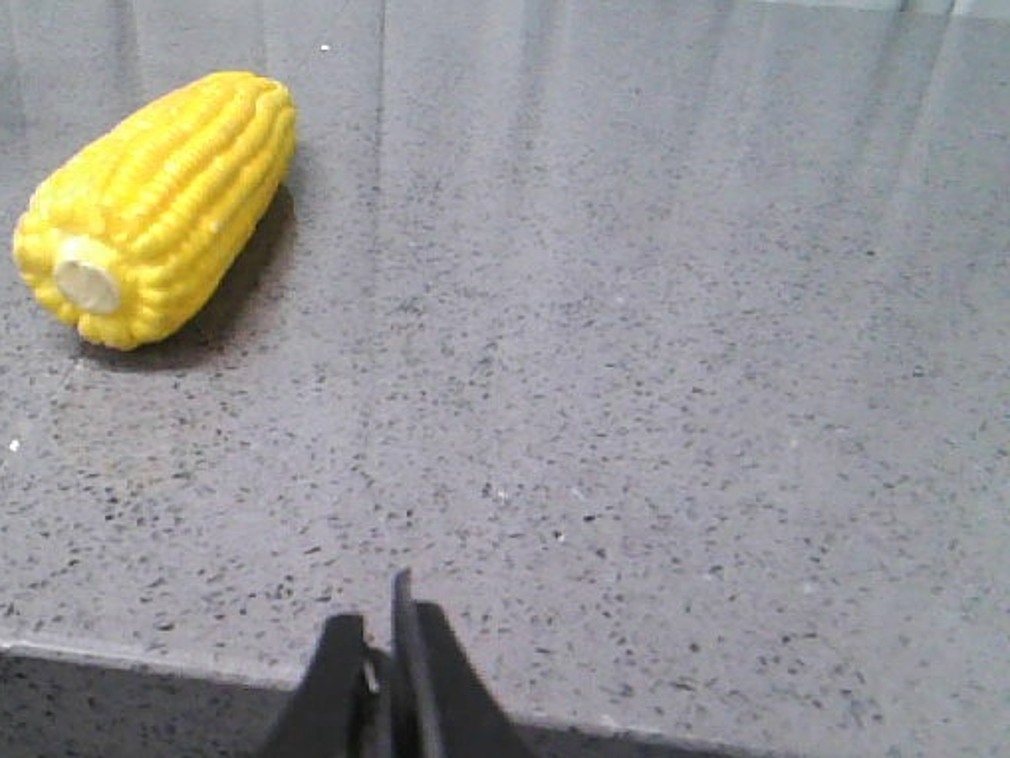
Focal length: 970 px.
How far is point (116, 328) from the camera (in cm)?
25.3
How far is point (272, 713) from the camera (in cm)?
18.3
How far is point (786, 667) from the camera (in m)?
0.187
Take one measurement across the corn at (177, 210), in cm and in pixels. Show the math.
True size ~ 5.0 cm
Endpoints: (103, 136), (230, 262)
Size in pixels = sqrt((230 - 103)**2 + (262 - 136)**2) = 179 px
